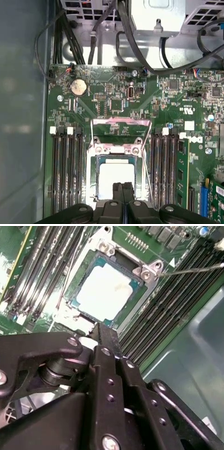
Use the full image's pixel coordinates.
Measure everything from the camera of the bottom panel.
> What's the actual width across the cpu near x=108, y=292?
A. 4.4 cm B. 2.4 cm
A
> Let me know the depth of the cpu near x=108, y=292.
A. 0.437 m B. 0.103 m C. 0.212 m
C
